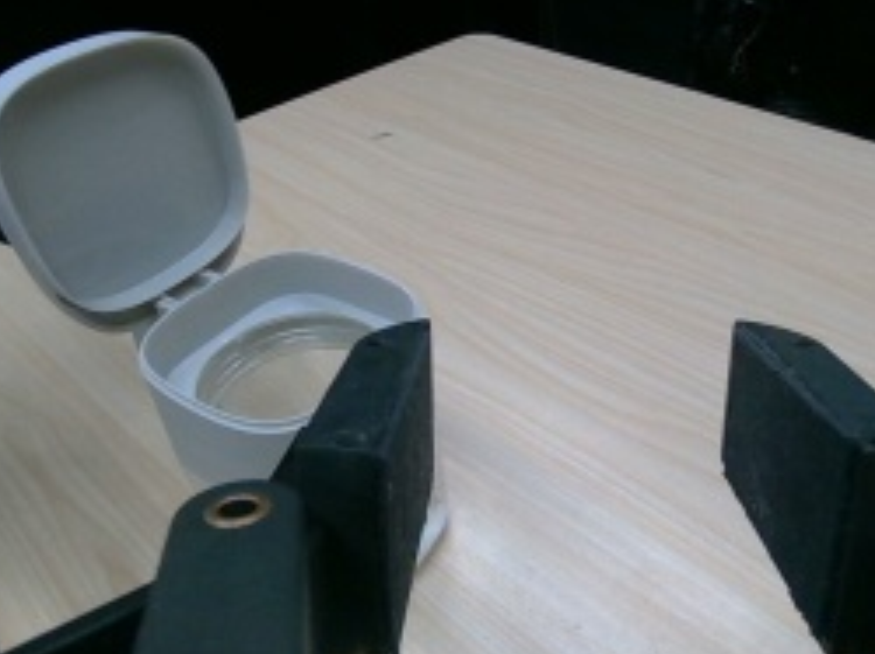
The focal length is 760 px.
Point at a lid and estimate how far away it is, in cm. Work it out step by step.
Position in the image: (103, 134)
Endpoints: (57, 47), (176, 285)
Size in pixels = sqrt((176 - 57)^2 + (285 - 47)^2) = 266 px
Real size ≈ 7.7 cm
Distance from the camera = focal length * real size / size in pixels = 760 * 7.7 / 266 = 22.0 cm
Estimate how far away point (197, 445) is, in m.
0.214
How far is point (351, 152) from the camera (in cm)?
54.4
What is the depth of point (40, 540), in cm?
29.3
